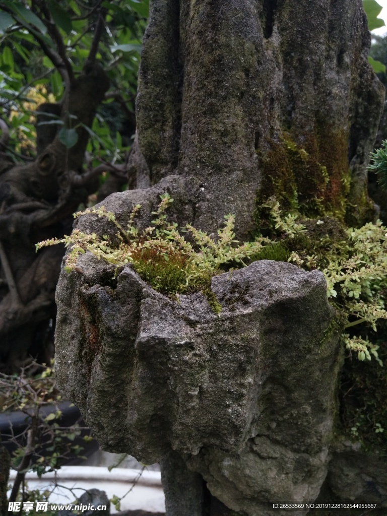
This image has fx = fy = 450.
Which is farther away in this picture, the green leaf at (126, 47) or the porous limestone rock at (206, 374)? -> My answer is the green leaf.
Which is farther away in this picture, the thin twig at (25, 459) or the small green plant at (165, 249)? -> My answer is the thin twig.
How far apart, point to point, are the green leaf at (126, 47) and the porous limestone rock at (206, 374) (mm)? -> approx 499 mm
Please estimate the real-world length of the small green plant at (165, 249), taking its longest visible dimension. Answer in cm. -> Around 15.1 cm long.
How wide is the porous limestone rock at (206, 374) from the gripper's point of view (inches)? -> 7.4 in wide.
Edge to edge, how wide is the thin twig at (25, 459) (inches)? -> The thin twig at (25, 459): about 0.3 in.
